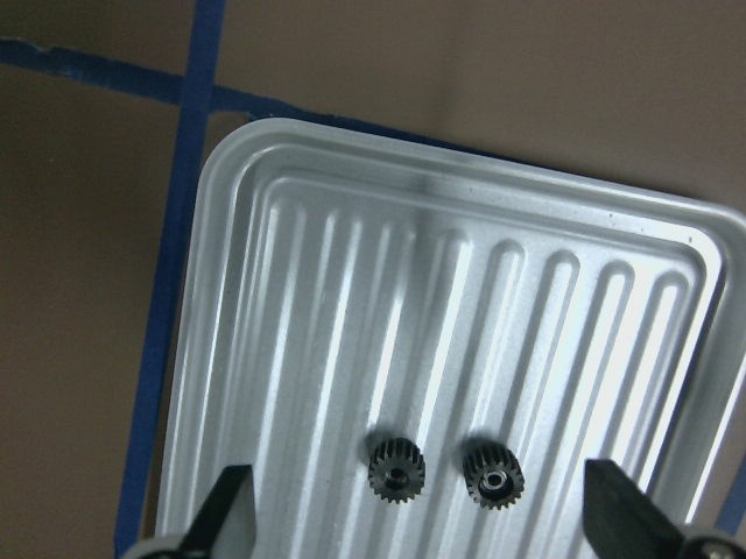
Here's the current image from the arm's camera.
<question>lateral delta fingertips to the pale silvery ribbed metal tray seen at (351, 281)
I need it in mm.</question>
<answer>21 millimeters to the left</answer>
<question>if the hand moves 20 millimeters straight ahead, does it still fall short of the pale silvery ribbed metal tray seen at (351, 281)</question>
<answer>yes</answer>
